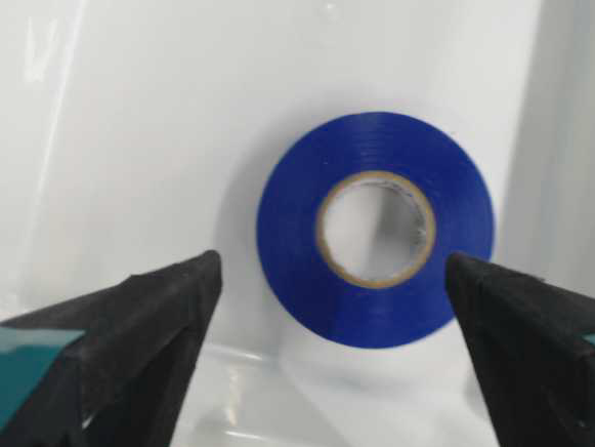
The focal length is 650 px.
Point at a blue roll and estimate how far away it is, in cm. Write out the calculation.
Pixel: (351, 315)
Edges: (309, 329), (434, 127)
Apparent span = √((434 − 309)² + (329 − 127)²) = 238 px
True span ≈ 7.5 cm
Distance from the camera = focal length × true span / apparent span = 650 × 7.5 / 238 = 20.5 cm
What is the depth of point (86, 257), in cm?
22.3
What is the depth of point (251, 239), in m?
0.22
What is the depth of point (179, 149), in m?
0.22
